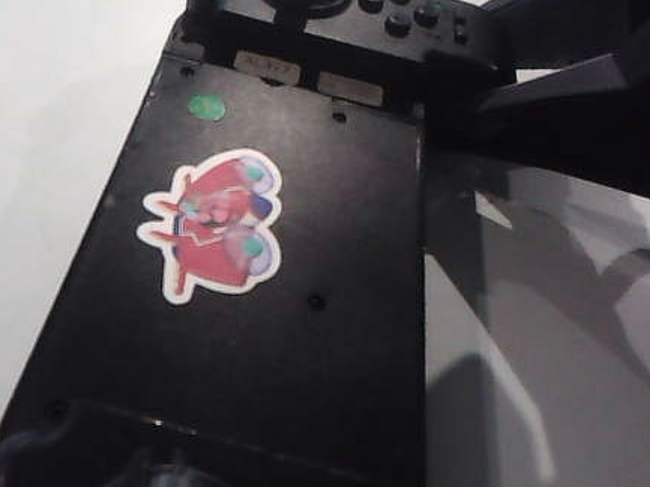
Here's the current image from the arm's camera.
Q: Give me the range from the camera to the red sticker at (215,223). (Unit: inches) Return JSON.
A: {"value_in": 6.3}
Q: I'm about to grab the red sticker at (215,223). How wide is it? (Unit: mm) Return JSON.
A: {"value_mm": 34}
